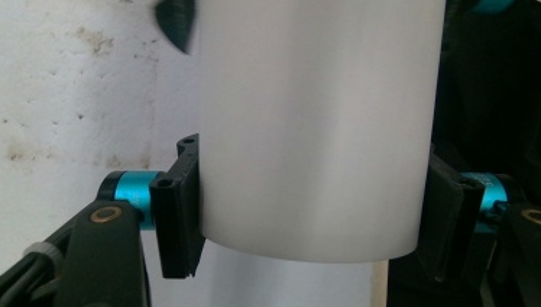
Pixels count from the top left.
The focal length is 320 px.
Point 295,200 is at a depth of 2.7 inches.
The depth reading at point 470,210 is 2.8 inches.
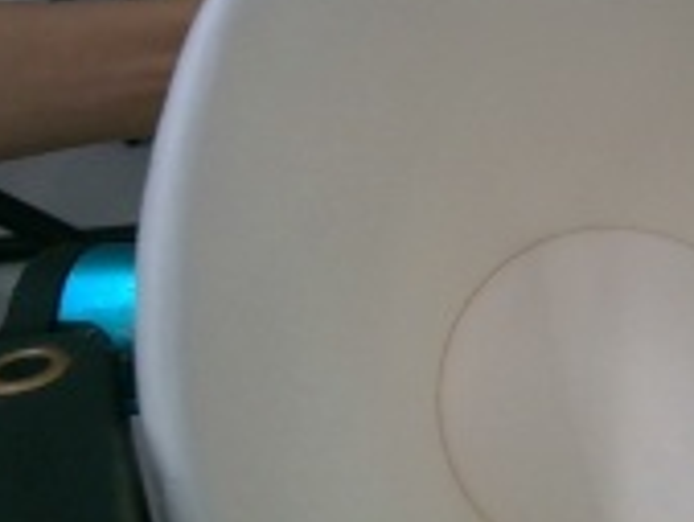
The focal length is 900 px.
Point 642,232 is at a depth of 5.0 inches.
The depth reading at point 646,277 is 4.9 inches.
